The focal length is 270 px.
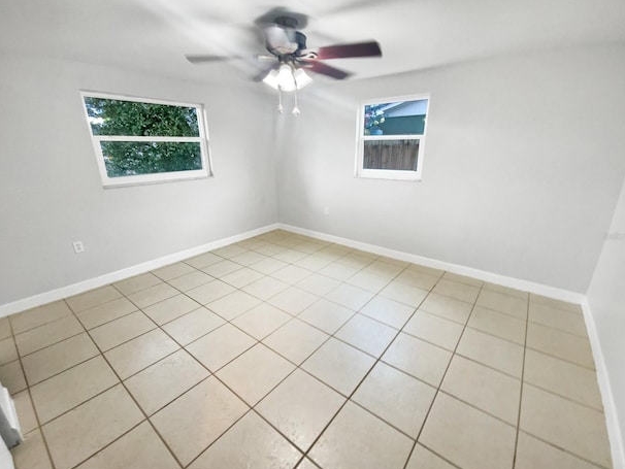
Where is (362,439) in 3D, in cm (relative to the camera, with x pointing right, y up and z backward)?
(25, -103, -134)

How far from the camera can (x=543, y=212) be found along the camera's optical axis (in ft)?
8.09

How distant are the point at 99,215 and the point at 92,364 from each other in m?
1.59

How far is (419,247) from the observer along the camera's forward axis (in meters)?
3.29

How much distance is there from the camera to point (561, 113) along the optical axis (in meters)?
2.25

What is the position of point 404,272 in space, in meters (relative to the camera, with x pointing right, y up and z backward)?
(1.08, -0.45, -3.12)

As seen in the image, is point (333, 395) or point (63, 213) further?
point (63, 213)

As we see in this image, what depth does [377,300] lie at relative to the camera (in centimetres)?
257

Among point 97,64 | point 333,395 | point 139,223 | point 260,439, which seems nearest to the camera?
point 260,439

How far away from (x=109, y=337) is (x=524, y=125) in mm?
3917

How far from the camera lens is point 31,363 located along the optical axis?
1834 millimetres

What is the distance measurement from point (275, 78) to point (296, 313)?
1912 mm

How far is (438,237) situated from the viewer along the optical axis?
3105 mm

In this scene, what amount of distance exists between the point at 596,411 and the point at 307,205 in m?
3.54

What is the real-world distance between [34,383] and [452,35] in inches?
144

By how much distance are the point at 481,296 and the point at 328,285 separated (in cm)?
150

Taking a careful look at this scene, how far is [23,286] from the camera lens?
2.42 metres

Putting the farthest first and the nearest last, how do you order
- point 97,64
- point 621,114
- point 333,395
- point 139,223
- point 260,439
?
1. point 139,223
2. point 97,64
3. point 621,114
4. point 333,395
5. point 260,439

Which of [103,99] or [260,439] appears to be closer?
[260,439]

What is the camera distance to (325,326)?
2194 millimetres

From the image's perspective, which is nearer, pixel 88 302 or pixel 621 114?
pixel 621 114

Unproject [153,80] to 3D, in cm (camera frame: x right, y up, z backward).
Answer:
(-171, 165, -290)

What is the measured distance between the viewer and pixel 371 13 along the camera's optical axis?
5.45ft
